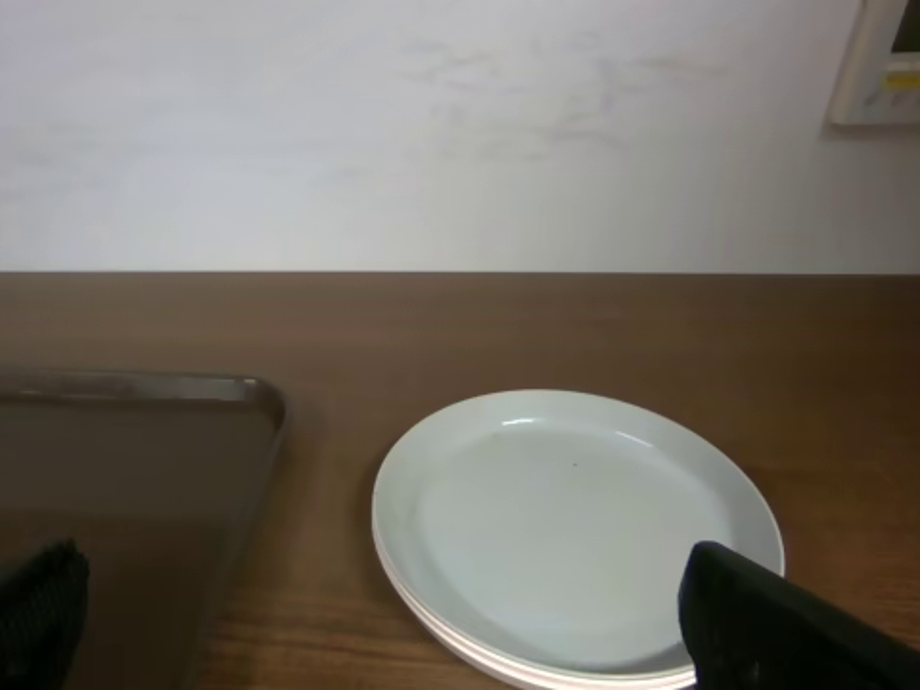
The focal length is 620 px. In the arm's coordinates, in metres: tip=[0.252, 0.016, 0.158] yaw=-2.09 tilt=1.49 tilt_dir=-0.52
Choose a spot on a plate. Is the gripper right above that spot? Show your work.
Plate: at (552, 495)
Where the gripper would land: below the picture
Error right in the picture ≈ 0.088 m
Error up in the picture ≈ 0.189 m
Picture right, in the arm's axes = (cos(yaw), sin(yaw)) = (cos(-2.09), sin(-2.09)) = (-0.496, -0.868)
Picture up, in the arm's axes = (-sin(yaw), cos(yaw)) = (0.868, -0.496)
Move = error right × picture right + error up × picture up = 0.088 × (-0.496, -0.868) + 0.189 × (0.868, -0.496) = (0.120, -0.170) m
Goal = tip + move = (0.252, 0.016) + (0.120, -0.170) = (0.372, -0.154) m
Length of the move = √(0.120² + (-0.170)²) = 0.208 m
Lined up (within 0.02 m)? 0.208 ≥ 0.02, so no
